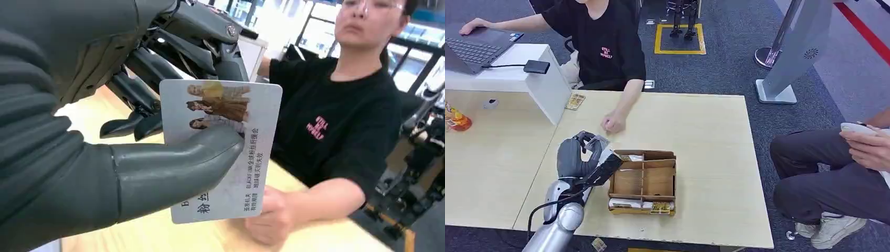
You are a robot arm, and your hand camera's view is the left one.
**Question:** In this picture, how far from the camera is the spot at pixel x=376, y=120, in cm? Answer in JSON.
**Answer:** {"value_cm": 52.9}

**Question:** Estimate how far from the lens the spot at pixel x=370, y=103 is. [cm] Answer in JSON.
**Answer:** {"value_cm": 55.0}

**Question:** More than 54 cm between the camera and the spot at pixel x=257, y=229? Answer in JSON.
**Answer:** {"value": false}

